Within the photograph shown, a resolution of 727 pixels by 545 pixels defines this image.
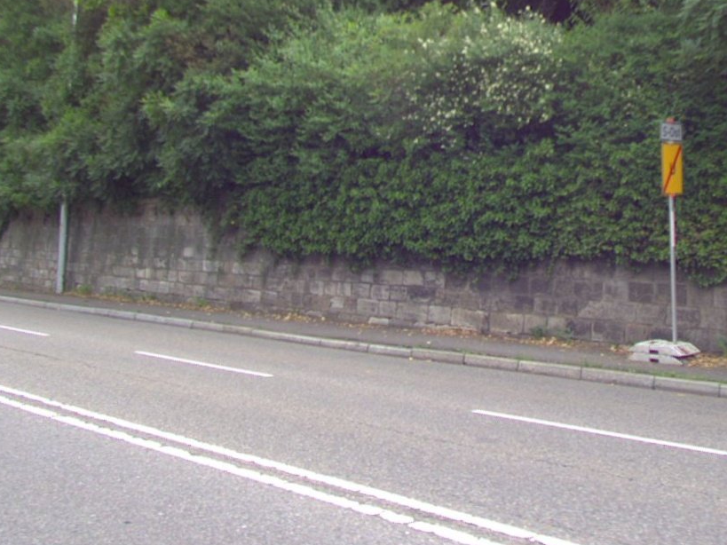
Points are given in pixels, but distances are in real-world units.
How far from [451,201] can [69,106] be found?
13.9 metres

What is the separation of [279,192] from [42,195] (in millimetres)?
10077

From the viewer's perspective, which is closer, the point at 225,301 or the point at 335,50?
the point at 335,50

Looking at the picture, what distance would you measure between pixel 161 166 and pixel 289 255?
4.89 metres

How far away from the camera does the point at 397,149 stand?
47.7 feet

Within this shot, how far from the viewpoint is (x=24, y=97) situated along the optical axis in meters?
26.3

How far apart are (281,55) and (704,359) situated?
29.1 ft

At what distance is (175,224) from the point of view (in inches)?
838

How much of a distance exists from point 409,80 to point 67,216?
14813 millimetres

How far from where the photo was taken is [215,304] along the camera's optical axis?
1965cm

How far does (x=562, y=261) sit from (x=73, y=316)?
13.2m

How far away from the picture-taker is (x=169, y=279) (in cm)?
2120

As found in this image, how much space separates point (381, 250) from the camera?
50.5ft

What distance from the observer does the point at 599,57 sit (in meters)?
12.5

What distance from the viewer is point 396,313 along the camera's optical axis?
15287 millimetres

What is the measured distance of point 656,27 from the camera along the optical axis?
1298cm

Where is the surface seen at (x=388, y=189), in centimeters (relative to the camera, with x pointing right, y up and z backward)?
(43, 136, -1475)

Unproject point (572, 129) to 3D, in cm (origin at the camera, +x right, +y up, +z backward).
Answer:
(299, 200, -1243)

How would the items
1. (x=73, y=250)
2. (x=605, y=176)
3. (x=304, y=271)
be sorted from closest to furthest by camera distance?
(x=605, y=176), (x=304, y=271), (x=73, y=250)

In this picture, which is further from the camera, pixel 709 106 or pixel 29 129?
pixel 29 129

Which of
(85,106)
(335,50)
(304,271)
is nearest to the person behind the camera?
(335,50)

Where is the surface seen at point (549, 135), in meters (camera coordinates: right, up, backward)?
(2.81, 2.01, -13.17)

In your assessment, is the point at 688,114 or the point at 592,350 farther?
the point at 592,350
